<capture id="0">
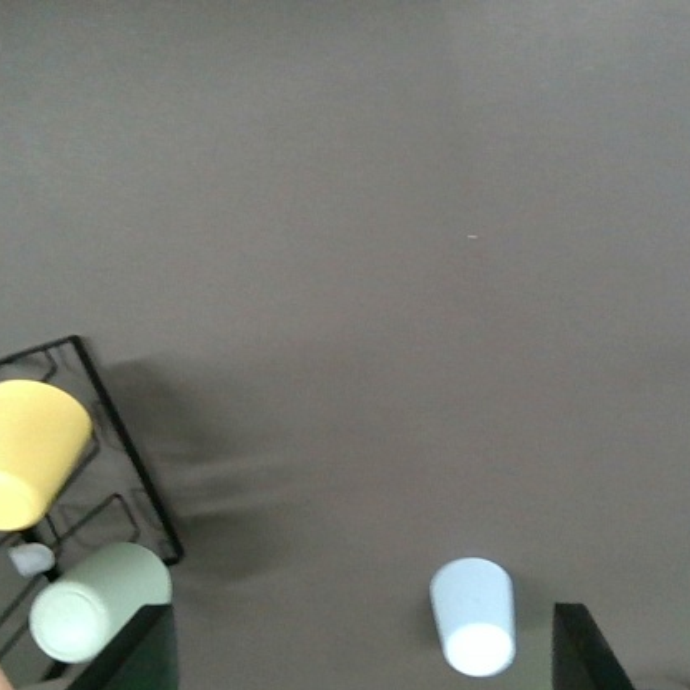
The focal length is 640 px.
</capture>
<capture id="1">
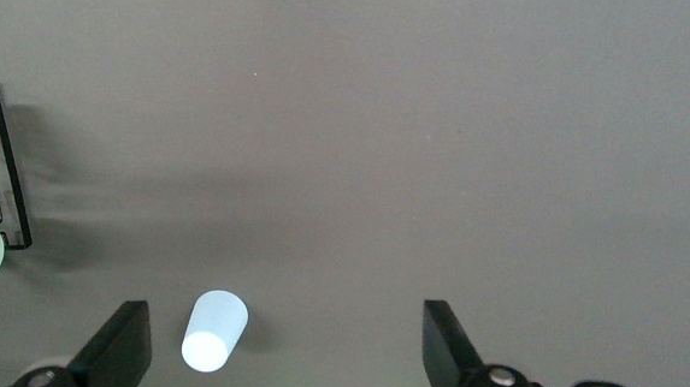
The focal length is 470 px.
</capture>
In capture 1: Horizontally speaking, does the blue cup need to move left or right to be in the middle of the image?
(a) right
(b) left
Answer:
a
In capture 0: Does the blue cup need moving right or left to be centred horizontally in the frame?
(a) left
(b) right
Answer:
a
